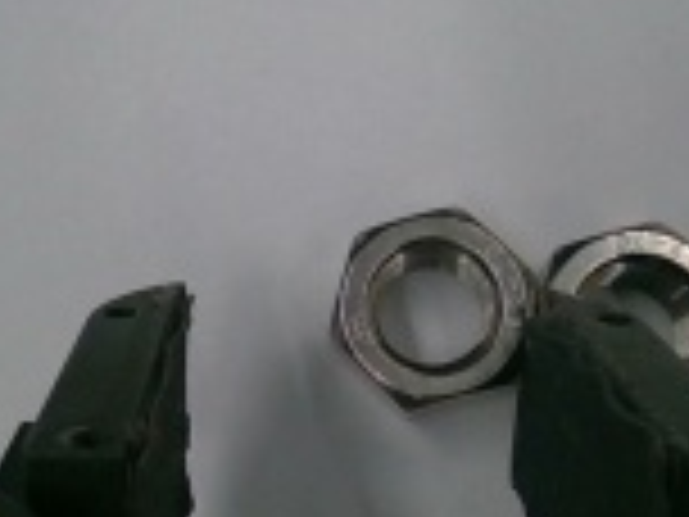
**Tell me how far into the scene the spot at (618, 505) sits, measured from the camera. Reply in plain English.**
The camera is 7.4 cm from the spot at (618, 505).

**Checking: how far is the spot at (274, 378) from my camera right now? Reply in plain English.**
Estimated at 12.1 cm.

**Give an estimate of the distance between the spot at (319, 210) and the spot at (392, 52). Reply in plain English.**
Around 2.3 cm.

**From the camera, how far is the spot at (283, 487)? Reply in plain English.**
Estimated at 11.8 cm.

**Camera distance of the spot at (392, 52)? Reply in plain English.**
13.0 cm or so.

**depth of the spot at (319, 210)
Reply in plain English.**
About 12.6 cm from the camera.

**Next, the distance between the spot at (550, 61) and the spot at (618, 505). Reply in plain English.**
Just about 7.0 cm.

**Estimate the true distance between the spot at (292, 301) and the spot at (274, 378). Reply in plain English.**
They're about 1.0 cm apart.

